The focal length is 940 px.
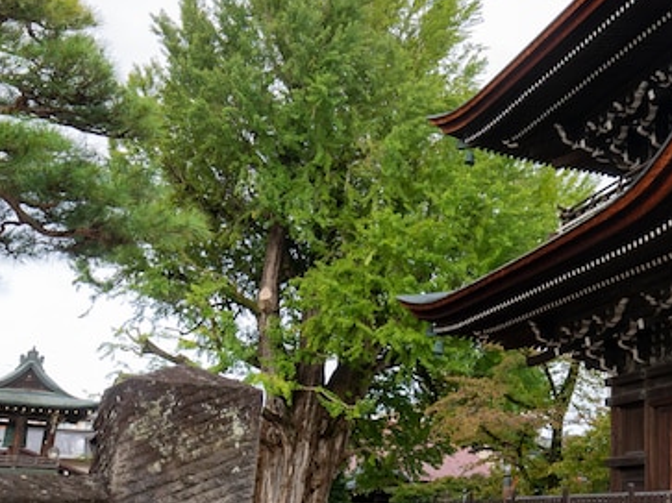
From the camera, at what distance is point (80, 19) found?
48.0 ft

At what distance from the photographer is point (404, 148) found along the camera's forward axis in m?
25.0

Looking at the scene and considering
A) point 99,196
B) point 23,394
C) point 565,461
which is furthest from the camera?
point 23,394

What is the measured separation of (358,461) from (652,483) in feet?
82.7

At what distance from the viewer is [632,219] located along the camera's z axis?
33.3ft

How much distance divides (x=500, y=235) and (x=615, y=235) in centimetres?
1326

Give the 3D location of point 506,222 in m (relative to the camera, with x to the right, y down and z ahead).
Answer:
(4.42, -0.75, 24.05)

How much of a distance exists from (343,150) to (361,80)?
77.4 inches

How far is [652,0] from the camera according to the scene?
11.5 meters

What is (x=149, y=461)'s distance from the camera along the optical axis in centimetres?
343

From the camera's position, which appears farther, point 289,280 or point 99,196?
point 289,280

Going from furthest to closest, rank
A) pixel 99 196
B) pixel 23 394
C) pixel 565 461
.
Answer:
pixel 23 394
pixel 565 461
pixel 99 196

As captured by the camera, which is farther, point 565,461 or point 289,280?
point 289,280

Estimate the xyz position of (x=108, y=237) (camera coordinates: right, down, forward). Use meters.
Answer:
(-2.85, -0.17, 13.45)

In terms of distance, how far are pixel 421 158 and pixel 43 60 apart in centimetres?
1296

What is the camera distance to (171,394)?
11.4ft

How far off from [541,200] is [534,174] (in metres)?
1.07

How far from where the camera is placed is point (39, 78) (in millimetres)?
14352

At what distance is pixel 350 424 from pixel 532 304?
14.5 m

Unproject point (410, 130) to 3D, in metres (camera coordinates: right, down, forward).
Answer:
(2.02, -3.18, 24.96)

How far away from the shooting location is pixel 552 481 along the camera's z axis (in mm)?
23452

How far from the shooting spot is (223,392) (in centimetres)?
352

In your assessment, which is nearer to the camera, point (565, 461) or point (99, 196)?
point (99, 196)
